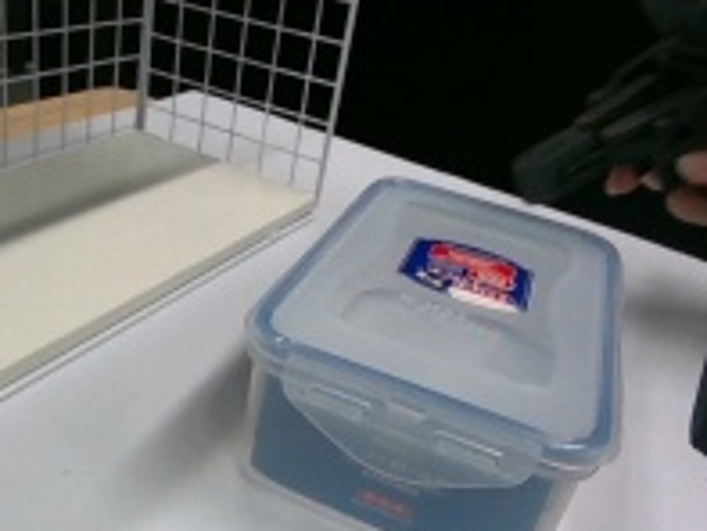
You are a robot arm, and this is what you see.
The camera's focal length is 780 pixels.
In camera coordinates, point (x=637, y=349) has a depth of 45.2 cm.
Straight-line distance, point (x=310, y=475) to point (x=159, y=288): 14.4 cm.
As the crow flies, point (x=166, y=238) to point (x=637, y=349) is 26.5 cm.
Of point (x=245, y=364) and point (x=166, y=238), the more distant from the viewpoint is point (x=166, y=238).
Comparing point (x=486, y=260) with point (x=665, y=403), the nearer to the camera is point (x=486, y=260).
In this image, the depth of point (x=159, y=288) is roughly 38.0 cm.
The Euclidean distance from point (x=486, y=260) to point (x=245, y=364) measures 11.7 cm.
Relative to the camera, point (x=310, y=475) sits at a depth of 28.0 cm.
